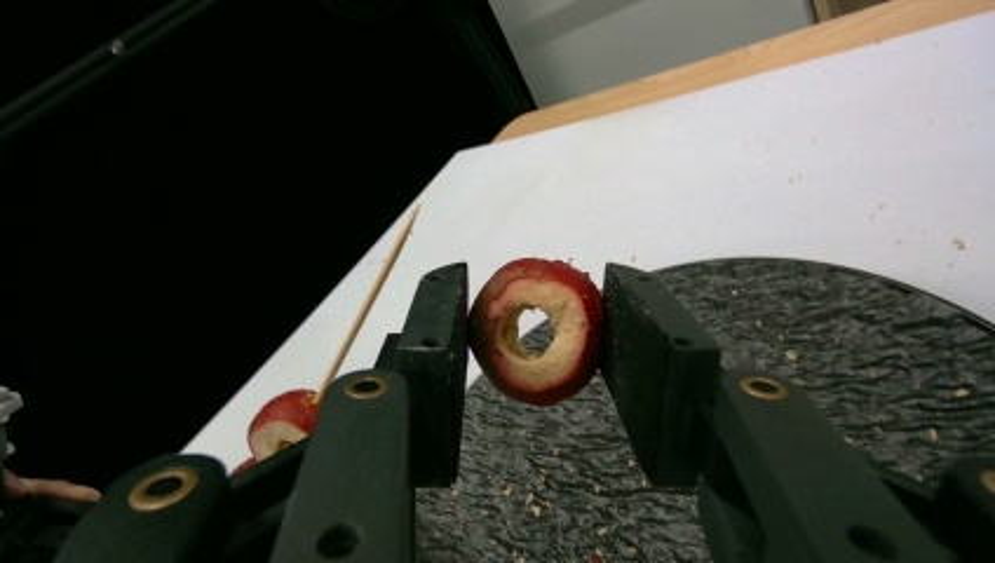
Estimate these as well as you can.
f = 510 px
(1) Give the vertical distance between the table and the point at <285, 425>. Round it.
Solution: It's 0.09 m up.
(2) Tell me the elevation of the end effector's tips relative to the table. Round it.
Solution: The drop is 0.10 m.
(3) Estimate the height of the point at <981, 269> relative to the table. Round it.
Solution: Its height is 0.00 m.
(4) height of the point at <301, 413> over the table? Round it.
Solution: Its height is 0.09 m.
